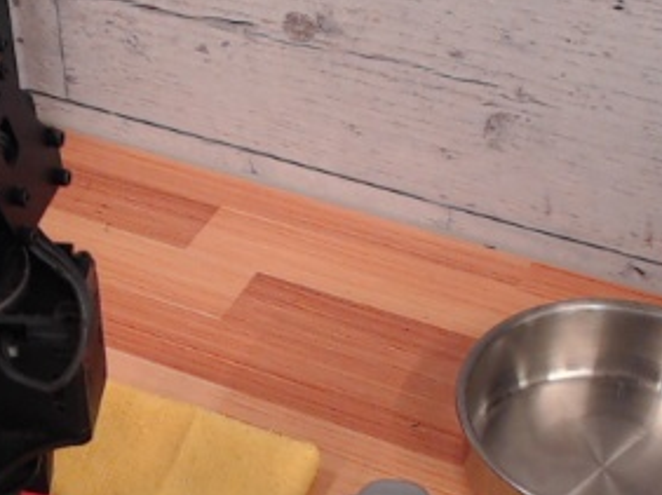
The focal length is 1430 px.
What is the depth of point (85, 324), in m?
0.369
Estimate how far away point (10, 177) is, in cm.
33.5
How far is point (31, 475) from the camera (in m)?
0.453
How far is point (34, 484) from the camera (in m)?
0.456
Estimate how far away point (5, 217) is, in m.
0.339
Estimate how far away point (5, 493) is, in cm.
39.1
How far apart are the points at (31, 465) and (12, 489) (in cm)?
5.4
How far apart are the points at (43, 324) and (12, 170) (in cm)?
4.1
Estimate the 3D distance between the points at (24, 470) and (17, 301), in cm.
10.4
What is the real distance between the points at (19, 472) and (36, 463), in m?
0.008
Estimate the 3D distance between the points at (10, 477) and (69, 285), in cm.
11.0
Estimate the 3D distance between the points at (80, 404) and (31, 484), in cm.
8.6
